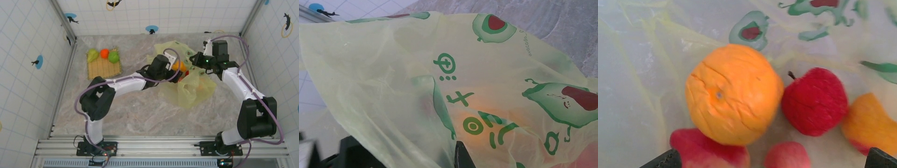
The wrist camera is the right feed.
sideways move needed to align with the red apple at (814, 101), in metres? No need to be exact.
0.04 metres to the right
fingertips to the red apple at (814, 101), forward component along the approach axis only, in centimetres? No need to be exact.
roughly 9 centimetres
